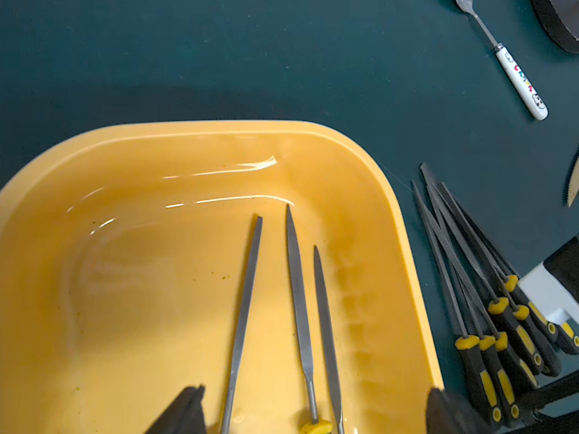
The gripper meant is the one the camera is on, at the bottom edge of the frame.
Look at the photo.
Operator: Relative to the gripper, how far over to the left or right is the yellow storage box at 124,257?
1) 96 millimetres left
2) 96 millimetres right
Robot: 1) 96 millimetres left
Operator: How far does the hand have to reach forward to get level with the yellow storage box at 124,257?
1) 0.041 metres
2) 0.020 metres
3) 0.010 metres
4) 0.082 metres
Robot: 4) 0.082 metres
